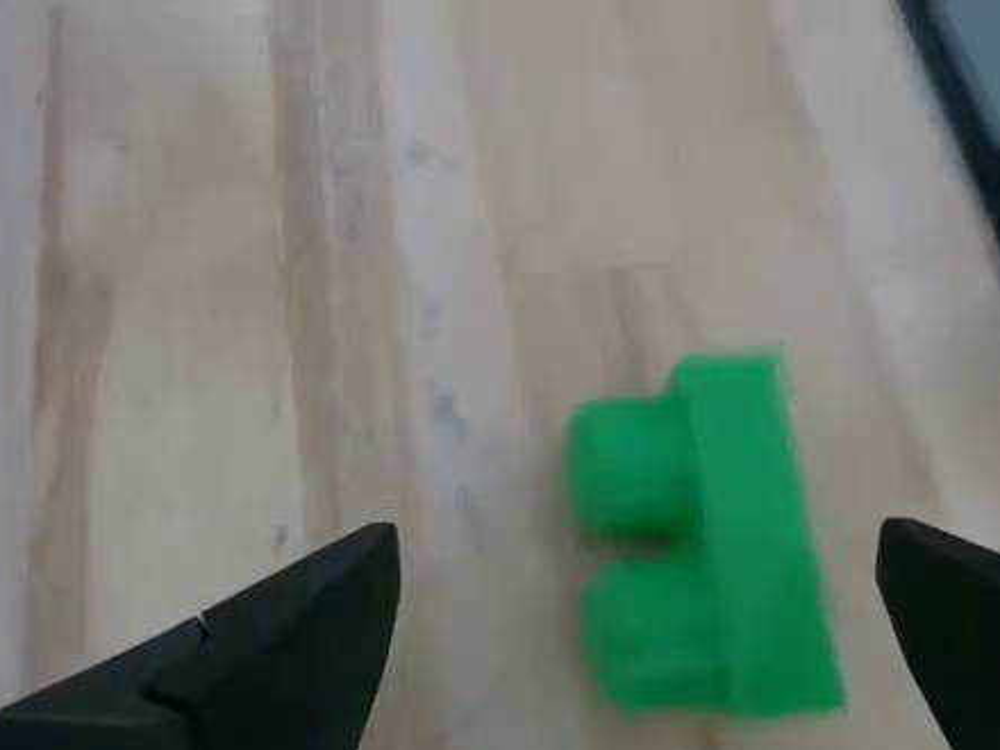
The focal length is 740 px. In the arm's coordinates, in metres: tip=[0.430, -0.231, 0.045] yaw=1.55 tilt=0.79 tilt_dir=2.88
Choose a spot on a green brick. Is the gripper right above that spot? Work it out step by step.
Green brick: at (710, 542)
Where the gripper would land: (600, 571)
Offset right in the picture ≈ 0.016 m
Offset up in the picture ≈ 0.003 m
Picture right, in the arm's axes = (cos(yaw), sin(yaw)) = (cos(1.55), sin(1.55)) = (0.021, 1.000)
Picture up, in the arm's axes = (-sin(yaw), cos(yaw)) = (-1.000, 0.021)
Move = offset right · picture right + offset up · picture up = 0.016 · (0.021, 1.000) + 0.003 · (-1.000, 0.021) = (-0.003, 0.016) m
Goal = tip + move = (0.430, -0.231) + (-0.003, 0.016) = (0.427, -0.215) m
Distance to move = √((-0.003)² + 0.016²) = 0.016 m
Lined up (within 0.02 m)? 0.016 < 0.02, so yes
